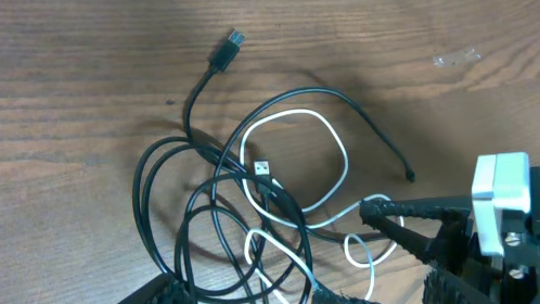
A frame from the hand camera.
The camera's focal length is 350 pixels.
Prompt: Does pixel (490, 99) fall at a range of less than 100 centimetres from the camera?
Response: yes

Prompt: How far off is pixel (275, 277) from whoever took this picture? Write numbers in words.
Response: thirty-two centimetres

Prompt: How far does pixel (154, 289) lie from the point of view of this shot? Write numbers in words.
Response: eight centimetres

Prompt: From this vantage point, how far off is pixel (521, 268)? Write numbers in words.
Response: fifteen centimetres

